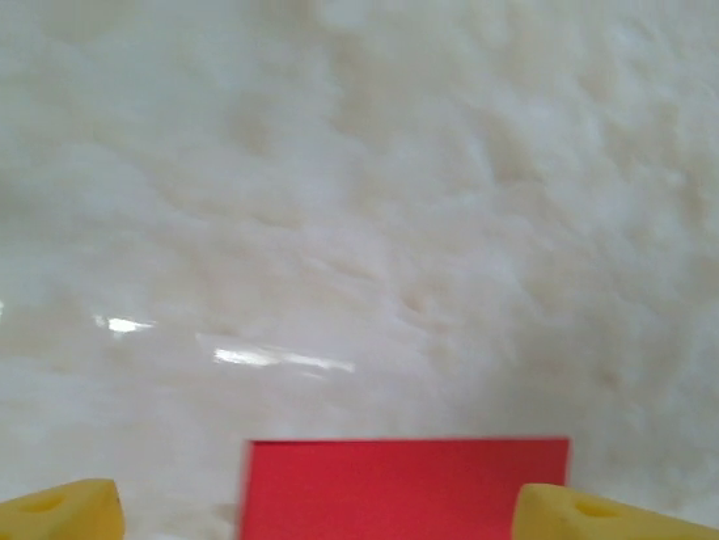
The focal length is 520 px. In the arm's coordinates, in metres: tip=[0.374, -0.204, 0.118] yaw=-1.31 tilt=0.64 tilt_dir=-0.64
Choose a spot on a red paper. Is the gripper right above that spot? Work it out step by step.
Red paper: at (366, 534)
Where the gripper would land: (170, 395)
Gap right in the picture ≈ 0.084 m
Gap up in the picture ≈ -0.069 m
Picture right, in the arm's axes = (cos(yaw), sin(yaw)) = (cos(-1.31), sin(-1.31)) = (0.258, -0.966)
Picture up, in the arm's axes = (-sin(yaw), cos(yaw)) = (0.966, 0.258)
Move = gap right · picture right + gap up · picture up = 0.084 · (0.258, -0.966) + (-0.069) · (0.966, 0.258) = (-0.045, -0.099) m
Goal = tip + move = (0.374, -0.204) + (-0.045, -0.099) = (0.329, -0.303) m
Length of the move = √((-0.045)² + (-0.099)²) = 0.109 m
Lined up (within 0.02 m)? 0.109 ≥ 0.02, so no
